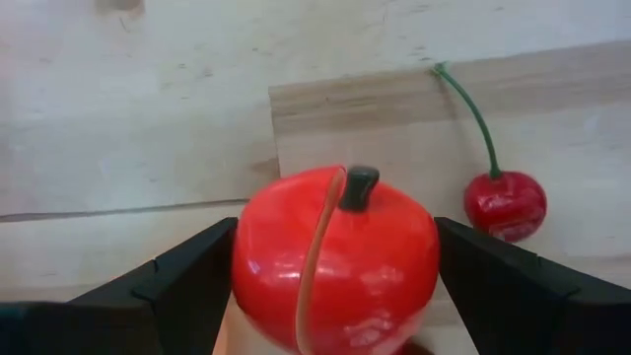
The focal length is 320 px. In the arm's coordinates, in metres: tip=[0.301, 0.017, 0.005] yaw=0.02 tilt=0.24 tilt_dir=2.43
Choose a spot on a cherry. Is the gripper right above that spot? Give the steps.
Cherry: at (505, 203)
Spot straight below the gripper: (345, 230)
Error right in the image ≈ 0.049 m
Error up in the image ≈ 0.012 m
Image right, in the arm's axes = (cos(yaw), sin(yaw)) = (cos(0.02), sin(0.02)) = (1.000, 0.020)
Image up, in the arm's axes = (-sin(yaw), cos(yaw)) = (-0.020, 1.000)
Move = error right × image right + error up × image up = 0.049 × (1.000, 0.020) + 0.012 × (-0.020, 1.000) = (0.049, 0.013) m
Goal = tip + move = (0.301, 0.017) + (0.049, 0.013) = (0.350, 0.030) m
Length of the move = √(0.049² + 0.013²) = 0.051 m
Lined up (within 0.02 m)? 0.051 ≥ 0.02, so no
